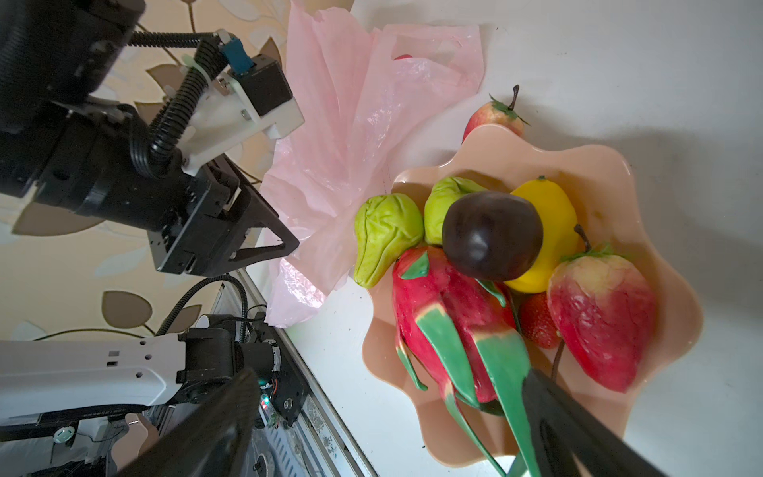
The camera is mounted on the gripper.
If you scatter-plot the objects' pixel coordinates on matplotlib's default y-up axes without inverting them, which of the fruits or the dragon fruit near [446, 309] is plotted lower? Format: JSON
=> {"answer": "the fruits"}
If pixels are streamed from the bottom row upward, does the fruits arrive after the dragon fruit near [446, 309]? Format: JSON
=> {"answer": "yes"}
